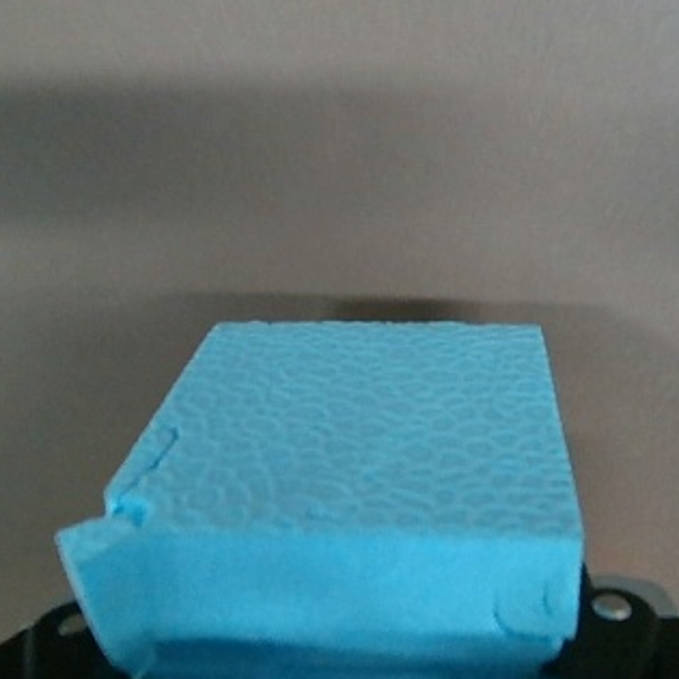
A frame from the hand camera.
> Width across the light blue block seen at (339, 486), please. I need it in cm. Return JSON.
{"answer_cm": 5.6}
